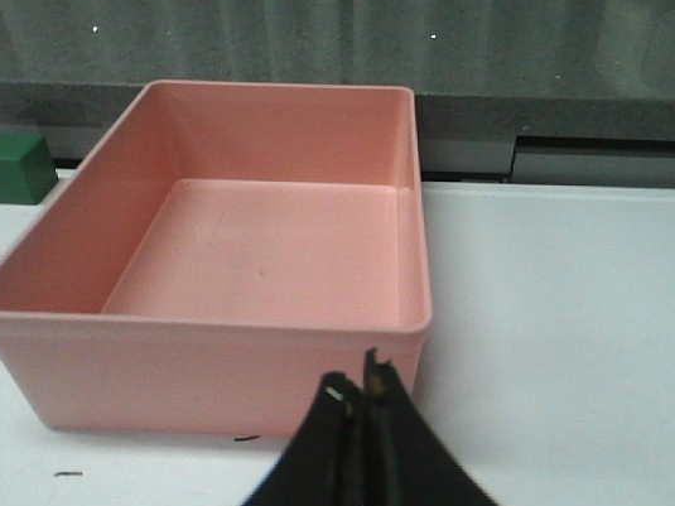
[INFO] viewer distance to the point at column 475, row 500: 7.3 cm
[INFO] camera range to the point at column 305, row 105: 56.6 cm
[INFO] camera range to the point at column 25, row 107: 60.5 cm
